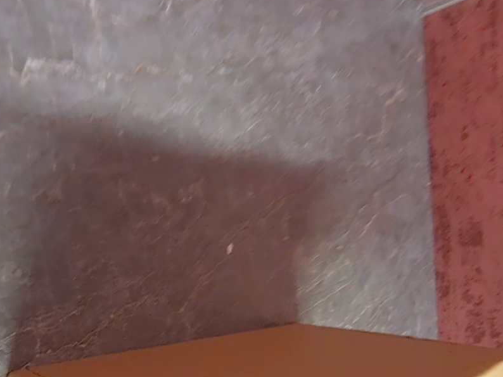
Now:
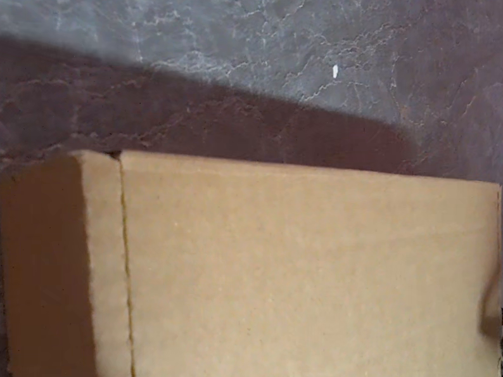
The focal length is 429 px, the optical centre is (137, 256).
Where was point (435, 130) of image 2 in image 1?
[330, 256]
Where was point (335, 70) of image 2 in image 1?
[229, 248]
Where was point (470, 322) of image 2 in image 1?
out of view
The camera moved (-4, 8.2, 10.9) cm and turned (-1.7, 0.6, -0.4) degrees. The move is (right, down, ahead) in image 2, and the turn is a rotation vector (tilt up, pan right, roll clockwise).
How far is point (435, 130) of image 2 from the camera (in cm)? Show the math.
Match in image 1: (330, 256)
Lens distortion: small, but non-square pixels can throw off triangulation
Depth ~ 34.1 cm
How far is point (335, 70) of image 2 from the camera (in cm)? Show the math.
Match in image 1: (229, 248)
Lens distortion: small, but non-square pixels can throw off triangulation
Depth ~ 24.2 cm
